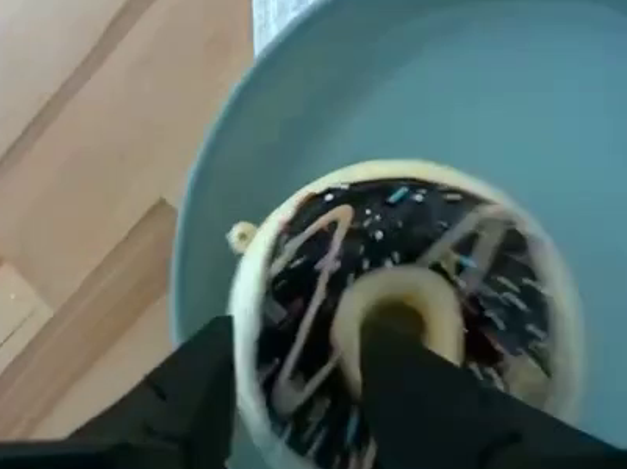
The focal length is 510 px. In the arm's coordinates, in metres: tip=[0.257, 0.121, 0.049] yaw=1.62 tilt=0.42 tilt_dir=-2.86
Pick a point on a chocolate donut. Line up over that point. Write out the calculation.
Chocolate donut: pixel (402, 319)
Where the gripper would land: (304, 341)
Gap right in the picture ≈ 0.021 m
Gap up in the picture ≈ 0.004 m
Picture right, in the arm's axes = (cos(yaw), sin(yaw)) = (cos(1.62), sin(1.62)) = (-0.049, 0.999)
Picture up, in the arm's axes = (-sin(yaw), cos(yaw)) = (-0.999, -0.049)
Move = gap right · picture right + gap up · picture up = 0.021 · (-0.049, 0.999) + 0.004 · (-0.999, -0.049) = (-0.005, 0.021) m
New position = tip + move = (0.257, 0.121) + (-0.005, 0.021) = (0.252, 0.142) m
Distance to move = √((-0.005)² + 0.021²) = 0.022 m
Lined up to begin with (within 0.02 m)? 0.022 ≥ 0.02, so no
